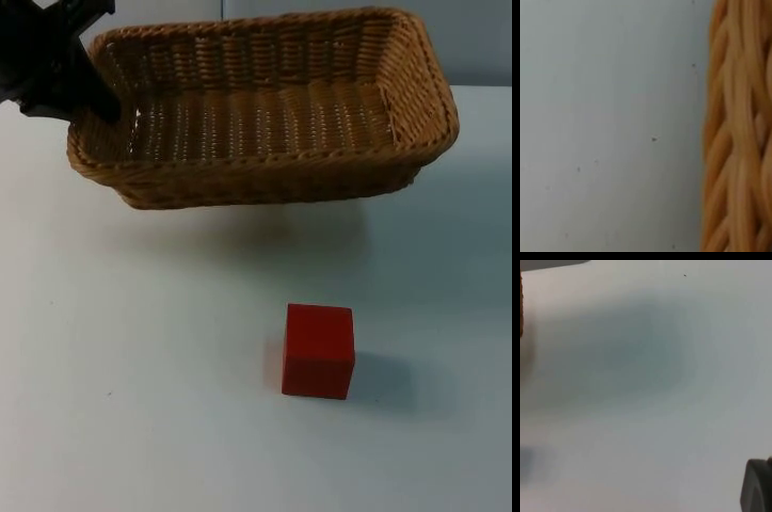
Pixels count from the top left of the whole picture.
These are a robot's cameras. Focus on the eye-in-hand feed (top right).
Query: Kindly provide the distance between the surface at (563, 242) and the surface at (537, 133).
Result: roughly 3.2 centimeters
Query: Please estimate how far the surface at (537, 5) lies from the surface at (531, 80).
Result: roughly 2.1 centimeters
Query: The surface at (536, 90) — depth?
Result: roughly 20.9 centimeters
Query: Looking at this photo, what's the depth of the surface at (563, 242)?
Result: roughly 21.5 centimeters
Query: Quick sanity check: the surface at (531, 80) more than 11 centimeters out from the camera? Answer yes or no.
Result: yes
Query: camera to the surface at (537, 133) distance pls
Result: roughly 20.9 centimeters
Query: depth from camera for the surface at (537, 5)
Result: roughly 20.8 centimeters
